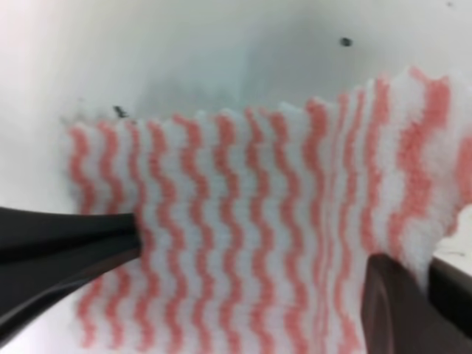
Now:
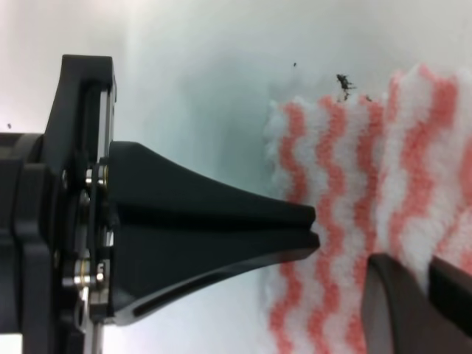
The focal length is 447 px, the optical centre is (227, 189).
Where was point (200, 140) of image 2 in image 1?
[23, 168]
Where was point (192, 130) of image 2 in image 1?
[14, 161]
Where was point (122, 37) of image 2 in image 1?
out of view
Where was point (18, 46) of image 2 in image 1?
out of view
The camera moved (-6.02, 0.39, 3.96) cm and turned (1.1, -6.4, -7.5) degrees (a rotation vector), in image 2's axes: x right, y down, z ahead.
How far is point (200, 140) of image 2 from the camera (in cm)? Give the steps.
In image 1: (23, 168)
Lens distortion: small
With the camera's turn undone = (23, 168) rotated by (-1.1, 6.4, 7.5) degrees = (84, 155)
Parallax in x = 84 − 200 = -116 px
Pixels from centre = 84 − 227 = -143 px
Depth = (focal length × move right − pixels from centre × move ahead) / parallax = (447 × (-6.02) − (-143) × 3.96) / (-116) = (-2690.94 − (-566.28)) / (-116) = -2124.66 / (-116) = 18.3 cm
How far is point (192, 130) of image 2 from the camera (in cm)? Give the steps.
In image 1: (14, 161)
Lens distortion: small
With the camera's turn undone = (14, 161) rotated by (-1.1, 6.4, 7.5) degrees = (77, 148)
Parallax in x = 77 − 192 = -115 px
Pixels from centre = 77 − 227 = -150 px
Depth = (focal length × move right − pixels from centre × move ahead) / parallax = (447 × (-6.02) − (-150) × 3.96) / (-115) = (-2690.94 − (-594)) / (-115) = -2096.94 / (-115) = 18.2 cm
